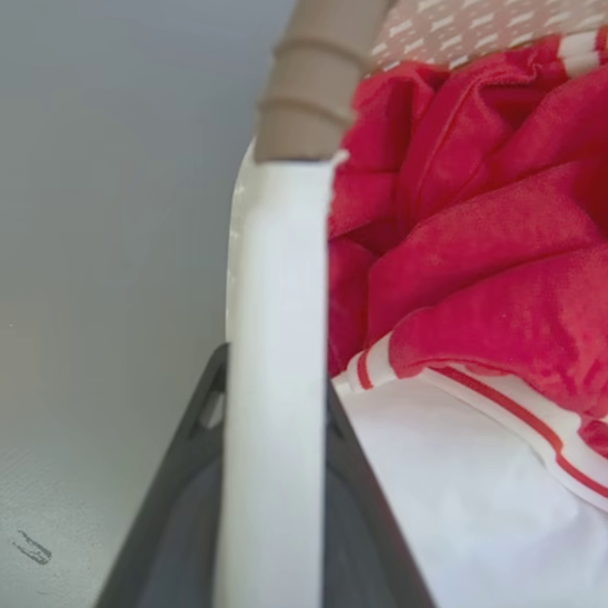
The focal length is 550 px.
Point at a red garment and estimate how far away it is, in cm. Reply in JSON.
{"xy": [550, 220], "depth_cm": 12.9}
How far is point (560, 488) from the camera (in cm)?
15.7
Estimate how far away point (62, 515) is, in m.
0.208
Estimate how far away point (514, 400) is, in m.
0.142
